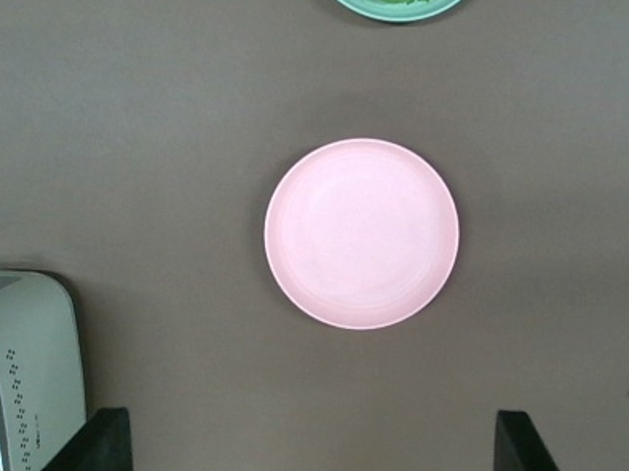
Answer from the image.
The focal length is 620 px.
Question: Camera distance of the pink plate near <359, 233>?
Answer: 64.9 cm

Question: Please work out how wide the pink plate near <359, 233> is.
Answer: 20.0 cm

